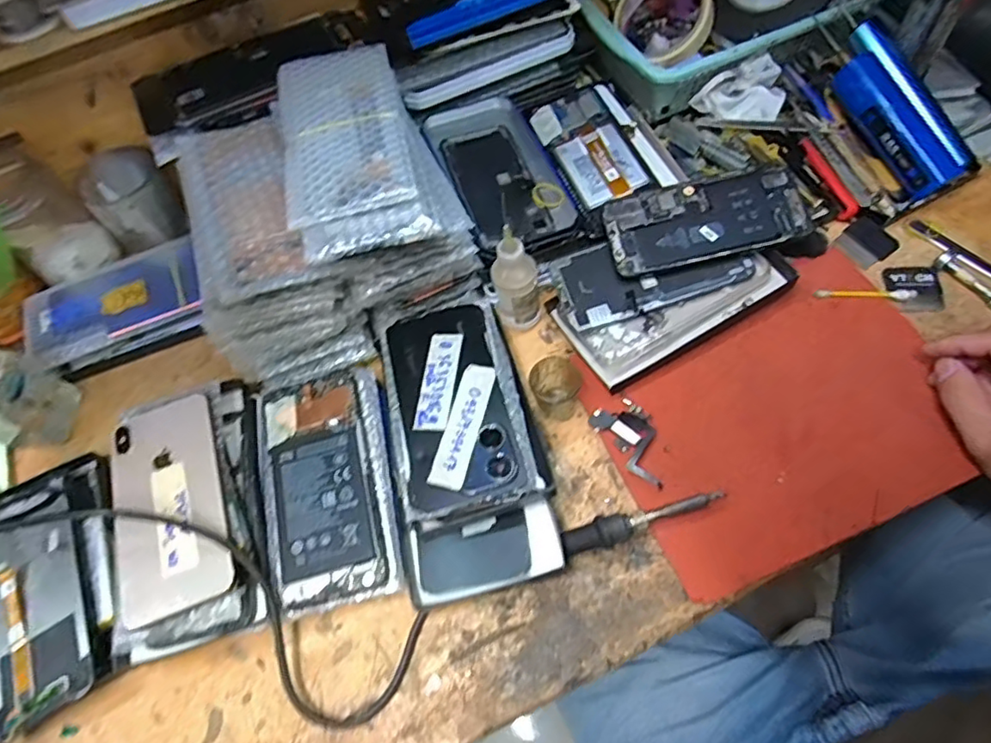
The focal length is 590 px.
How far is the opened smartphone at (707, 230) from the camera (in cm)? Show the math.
Opposite edges: (608, 242), (801, 197)
Physical span parallel to the image plane: about 16.4 cm
Span in the image = sqrt((801 - 608)^2 + (242 - 197)^2) = 198 px
Distance from the camera = focal length * physical span / span in the image = 590 * 16.4 / 198 = 48.9 cm
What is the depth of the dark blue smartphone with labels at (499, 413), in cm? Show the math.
Opposite edges: (429, 311), (477, 504)
Physical span parallel to the image plane: about 14.6 cm
Span in the image = sqrt((477 - 429)^2 + (504 - 311)^2) = 199 px
Distance from the camera = focal length * physical span / span in the image = 590 * 14.6 / 199 = 43.3 cm
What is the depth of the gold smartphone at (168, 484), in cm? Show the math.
Opposite edges: (150, 406), (178, 613)
Physical span parallel to the image plane: about 14.8 cm
Span in the image = sqrt((178 - 150)^2 + (613 - 406)^2) = 209 px
Distance from the camera = focal length * physical span / span in the image = 590 * 14.8 / 209 = 41.8 cm
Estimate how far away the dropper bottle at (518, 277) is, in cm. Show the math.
Opposite edges: (508, 225), (518, 329)
Physical span parallel to the image plane: about 8.2 cm
Span in the image = sqrt((518 - 508)^2 + (329 - 225)^2) = 104 px
Distance from the camera = focal length * physical span / span in the image = 590 * 8.2 / 104 = 46.5 cm
